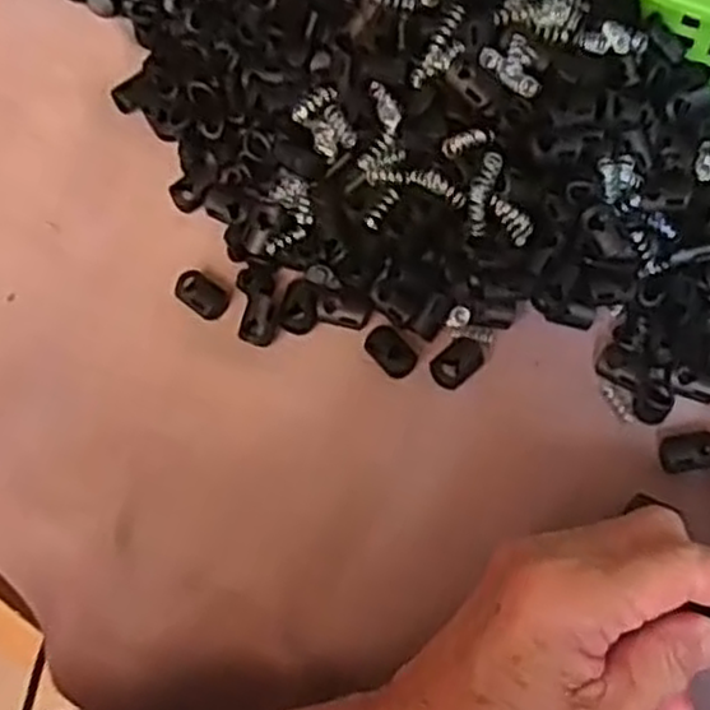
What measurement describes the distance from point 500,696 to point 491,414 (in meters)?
0.124

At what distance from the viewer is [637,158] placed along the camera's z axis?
343 millimetres

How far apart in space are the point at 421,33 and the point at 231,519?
0.194 m

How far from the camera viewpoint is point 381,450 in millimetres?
333

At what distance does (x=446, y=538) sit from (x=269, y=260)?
129mm

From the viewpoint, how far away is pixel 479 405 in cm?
33.7

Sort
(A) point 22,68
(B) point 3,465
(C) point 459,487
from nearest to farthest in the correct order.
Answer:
(C) point 459,487, (B) point 3,465, (A) point 22,68

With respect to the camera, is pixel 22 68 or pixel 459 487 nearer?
pixel 459 487

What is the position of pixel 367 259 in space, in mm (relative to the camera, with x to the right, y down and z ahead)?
(6, -36, 354)

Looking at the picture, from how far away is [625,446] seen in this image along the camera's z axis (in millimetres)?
325

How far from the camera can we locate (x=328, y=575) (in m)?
0.316

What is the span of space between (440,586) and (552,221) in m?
0.142

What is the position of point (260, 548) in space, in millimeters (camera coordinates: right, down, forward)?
(-33, 70, 323)

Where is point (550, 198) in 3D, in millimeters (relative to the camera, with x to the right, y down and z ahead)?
(74, -58, 339)

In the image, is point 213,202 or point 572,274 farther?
point 213,202

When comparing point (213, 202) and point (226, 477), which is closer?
point (226, 477)

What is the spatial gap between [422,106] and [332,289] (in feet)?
0.254

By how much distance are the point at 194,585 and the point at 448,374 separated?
0.396ft

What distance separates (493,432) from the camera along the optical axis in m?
0.333

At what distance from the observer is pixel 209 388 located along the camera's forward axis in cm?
35.3

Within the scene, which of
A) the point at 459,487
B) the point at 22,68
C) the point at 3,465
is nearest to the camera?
the point at 459,487

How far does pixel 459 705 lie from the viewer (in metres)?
0.237

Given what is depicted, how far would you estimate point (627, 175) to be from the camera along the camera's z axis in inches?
13.38
